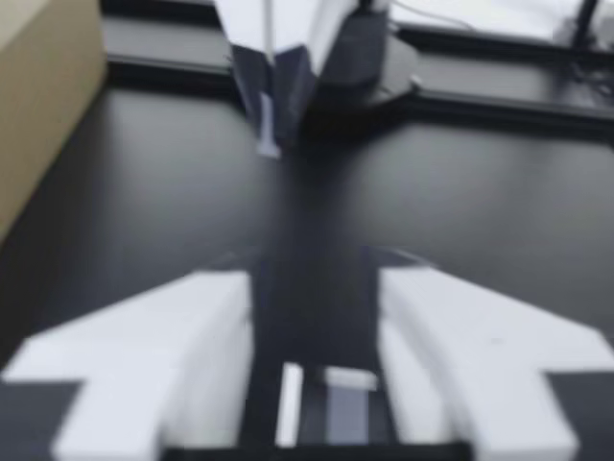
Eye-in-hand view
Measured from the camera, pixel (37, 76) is 46.9 centimeters away.
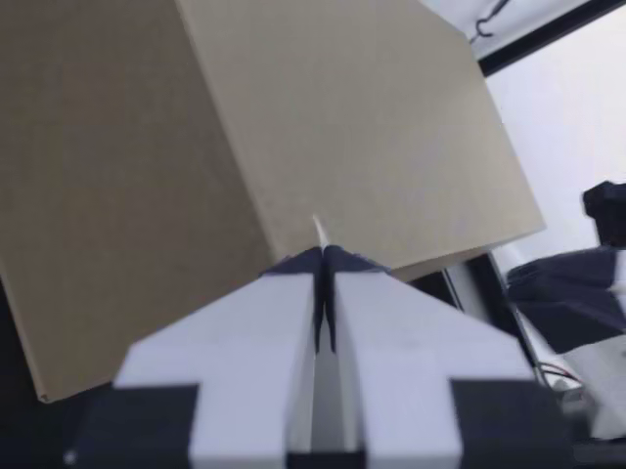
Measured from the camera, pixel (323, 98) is 24.2 centimeters away.
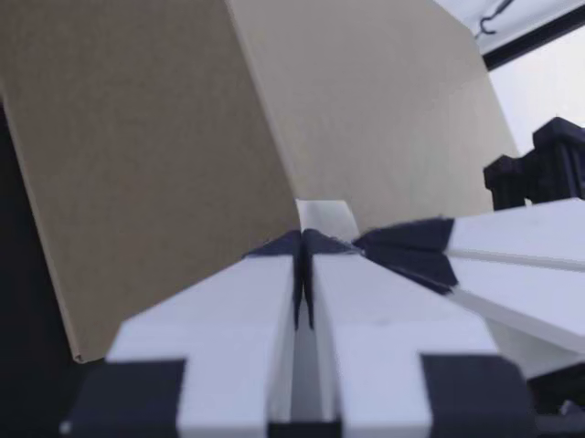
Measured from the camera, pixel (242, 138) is 18.1 centimeters away.
